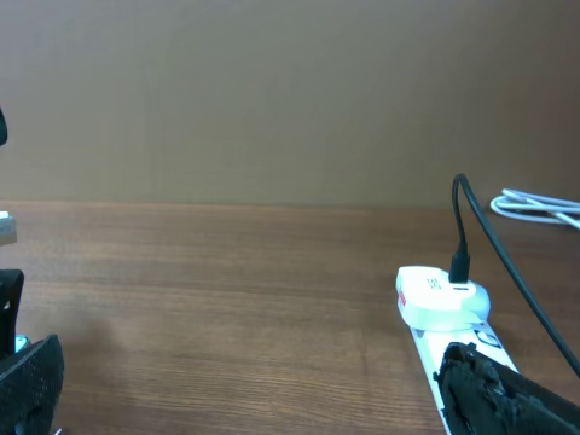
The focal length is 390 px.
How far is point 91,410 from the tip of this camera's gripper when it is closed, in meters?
0.262

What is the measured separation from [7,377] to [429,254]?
50.5 centimetres

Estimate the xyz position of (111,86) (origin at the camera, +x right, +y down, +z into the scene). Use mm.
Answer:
(-268, -197, 564)

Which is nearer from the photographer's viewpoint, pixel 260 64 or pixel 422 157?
pixel 260 64

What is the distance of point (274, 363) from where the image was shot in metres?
0.339

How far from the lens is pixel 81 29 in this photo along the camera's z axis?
0.529 meters

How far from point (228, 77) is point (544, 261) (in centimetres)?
48.0

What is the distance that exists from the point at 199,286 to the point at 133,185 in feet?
0.943

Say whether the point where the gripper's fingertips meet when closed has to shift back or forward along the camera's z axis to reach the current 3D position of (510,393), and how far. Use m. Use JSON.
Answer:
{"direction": "back", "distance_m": 0.020}

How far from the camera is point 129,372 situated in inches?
12.57

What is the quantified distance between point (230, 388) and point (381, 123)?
17.22 inches

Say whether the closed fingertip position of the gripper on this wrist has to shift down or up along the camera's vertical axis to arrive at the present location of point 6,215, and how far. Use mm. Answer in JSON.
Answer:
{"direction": "up", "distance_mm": 36}

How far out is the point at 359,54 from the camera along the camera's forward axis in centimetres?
55.4

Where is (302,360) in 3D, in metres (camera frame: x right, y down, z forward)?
(0.010, 0.124, 0.342)

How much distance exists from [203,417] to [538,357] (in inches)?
11.46

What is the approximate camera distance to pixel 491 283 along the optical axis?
463 millimetres

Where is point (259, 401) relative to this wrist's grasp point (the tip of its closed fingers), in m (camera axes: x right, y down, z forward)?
(-0.015, 0.108, 0.208)

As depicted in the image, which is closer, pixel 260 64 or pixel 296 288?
pixel 296 288

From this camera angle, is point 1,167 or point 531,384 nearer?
point 531,384

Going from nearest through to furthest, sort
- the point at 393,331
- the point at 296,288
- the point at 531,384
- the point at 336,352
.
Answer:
the point at 531,384
the point at 336,352
the point at 393,331
the point at 296,288

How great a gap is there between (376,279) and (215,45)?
0.383m

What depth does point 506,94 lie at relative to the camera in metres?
0.583

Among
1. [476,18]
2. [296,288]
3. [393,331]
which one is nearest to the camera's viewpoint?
[393,331]

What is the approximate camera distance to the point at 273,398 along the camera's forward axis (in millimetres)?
305

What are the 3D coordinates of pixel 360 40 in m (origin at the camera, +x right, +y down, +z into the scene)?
(0.095, -0.242, 0.546)

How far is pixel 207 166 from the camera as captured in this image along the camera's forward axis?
621 mm

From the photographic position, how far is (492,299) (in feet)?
1.432
